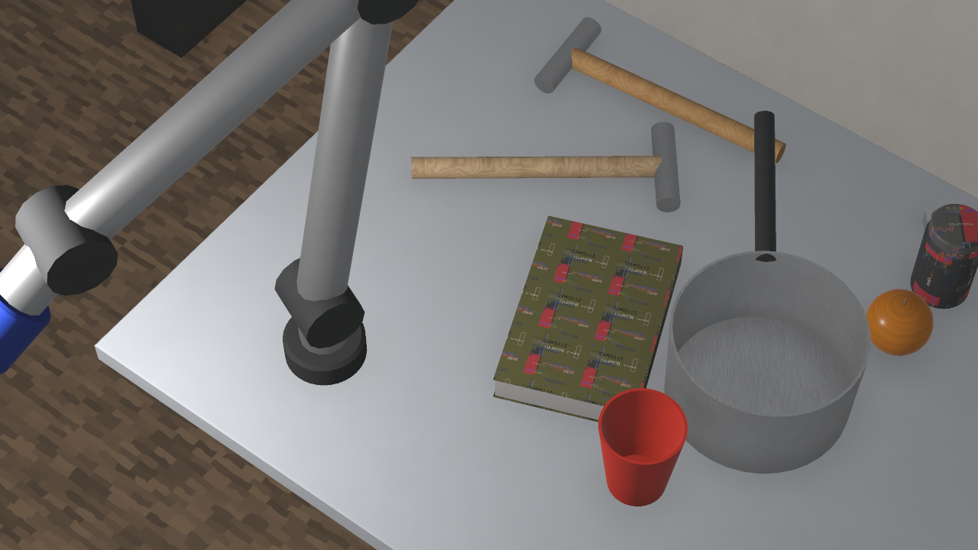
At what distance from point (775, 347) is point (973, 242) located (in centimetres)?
23.1

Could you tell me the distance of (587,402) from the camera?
197.3 cm

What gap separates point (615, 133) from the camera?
2.23 metres

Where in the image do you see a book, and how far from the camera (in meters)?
(587, 318), 2.032 meters

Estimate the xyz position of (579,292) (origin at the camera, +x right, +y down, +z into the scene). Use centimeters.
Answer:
(9.6, 1.9, 205.2)

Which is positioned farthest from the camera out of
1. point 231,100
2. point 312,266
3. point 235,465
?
point 235,465

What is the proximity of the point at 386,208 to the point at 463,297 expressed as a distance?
15.0cm

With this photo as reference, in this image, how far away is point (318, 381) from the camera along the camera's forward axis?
2015mm

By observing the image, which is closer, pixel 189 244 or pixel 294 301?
pixel 294 301

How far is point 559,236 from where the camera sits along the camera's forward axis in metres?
2.10

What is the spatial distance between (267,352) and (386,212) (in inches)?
8.75

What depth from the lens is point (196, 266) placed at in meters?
2.12

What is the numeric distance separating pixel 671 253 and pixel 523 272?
0.535 ft

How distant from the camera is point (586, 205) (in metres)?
2.16

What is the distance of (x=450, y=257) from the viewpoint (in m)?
2.12

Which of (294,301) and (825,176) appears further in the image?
(825,176)

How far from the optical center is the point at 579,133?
2225 millimetres

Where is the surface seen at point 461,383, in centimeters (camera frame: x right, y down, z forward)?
(-2.8, 11.4, 202.6)
